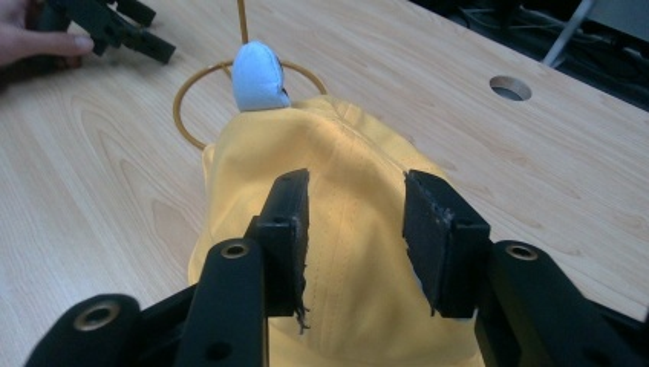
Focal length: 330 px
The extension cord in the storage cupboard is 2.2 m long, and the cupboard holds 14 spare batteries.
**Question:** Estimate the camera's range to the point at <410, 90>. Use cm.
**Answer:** Approximately 38.5 centimeters.

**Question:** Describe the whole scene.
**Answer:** A yellow fabric hat sits on a light wood-grain table, with the two black jaws of a gripper in front of it. A pale blue rounded object and a thin brownish ring are just behind the hat. At the upper left, a hand is next to a black device, and there is a round hole in the table on the right.

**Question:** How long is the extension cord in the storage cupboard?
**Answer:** The extension cord is 2.2 m long.

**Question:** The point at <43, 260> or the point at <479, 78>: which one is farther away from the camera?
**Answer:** The point at <479, 78>.

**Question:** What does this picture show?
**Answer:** It shows a black gripper with its jaws open over a yellow fabric hat on a light wood-grain table.

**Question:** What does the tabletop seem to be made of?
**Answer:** It seems to be made of wood or a wood-look laminate.

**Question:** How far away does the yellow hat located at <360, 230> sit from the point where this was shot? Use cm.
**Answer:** Approximately 15.3 centimeters.

